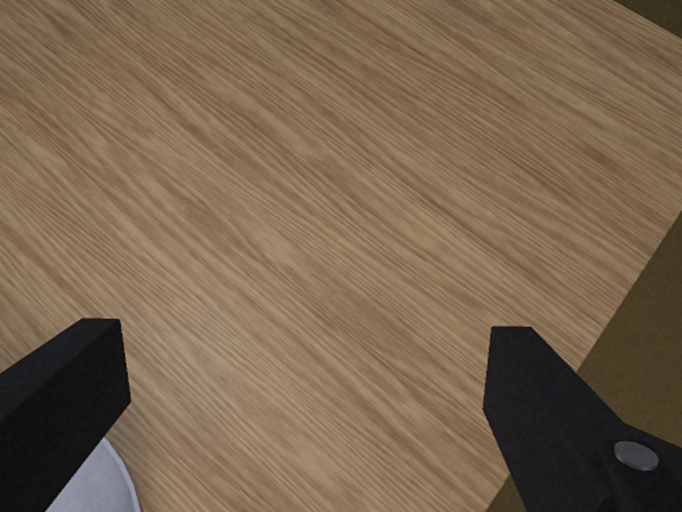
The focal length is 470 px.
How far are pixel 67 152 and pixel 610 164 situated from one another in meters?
0.51

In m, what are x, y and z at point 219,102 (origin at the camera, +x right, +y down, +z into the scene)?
(-0.119, -0.151, 0.464)

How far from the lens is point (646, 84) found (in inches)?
18.61

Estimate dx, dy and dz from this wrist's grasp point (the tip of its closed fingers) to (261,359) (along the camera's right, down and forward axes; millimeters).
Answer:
(-57, 60, 284)

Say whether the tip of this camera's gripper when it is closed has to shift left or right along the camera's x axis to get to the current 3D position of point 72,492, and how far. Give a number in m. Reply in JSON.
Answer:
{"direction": "left", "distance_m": 0.191}

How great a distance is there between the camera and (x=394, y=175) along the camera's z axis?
0.44m

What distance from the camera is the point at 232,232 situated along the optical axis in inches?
16.55

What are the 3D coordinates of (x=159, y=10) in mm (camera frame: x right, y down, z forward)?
(-192, -259, 500)

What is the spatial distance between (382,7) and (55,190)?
1.226 feet

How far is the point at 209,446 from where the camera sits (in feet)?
1.20

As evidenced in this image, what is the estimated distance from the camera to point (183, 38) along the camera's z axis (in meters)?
0.49

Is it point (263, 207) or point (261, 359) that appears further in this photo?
point (263, 207)

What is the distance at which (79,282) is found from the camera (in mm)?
405

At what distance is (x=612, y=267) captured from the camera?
1.351 feet

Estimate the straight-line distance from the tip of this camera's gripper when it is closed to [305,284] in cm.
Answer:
30.5

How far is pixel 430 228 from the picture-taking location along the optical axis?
0.42 meters

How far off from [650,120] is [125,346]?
20.62 inches

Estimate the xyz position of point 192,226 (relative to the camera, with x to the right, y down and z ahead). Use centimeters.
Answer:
(-13.2, -2.7, 42.2)

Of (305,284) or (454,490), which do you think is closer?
(454,490)

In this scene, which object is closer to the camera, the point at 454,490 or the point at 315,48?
the point at 454,490

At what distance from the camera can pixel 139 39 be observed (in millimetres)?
488

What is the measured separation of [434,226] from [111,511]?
337 mm

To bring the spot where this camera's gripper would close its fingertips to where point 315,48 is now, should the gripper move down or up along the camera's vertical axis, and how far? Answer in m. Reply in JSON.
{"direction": "up", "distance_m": 0.236}

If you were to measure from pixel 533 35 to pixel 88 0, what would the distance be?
1.543 feet

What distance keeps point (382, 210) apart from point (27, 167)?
1.090 feet
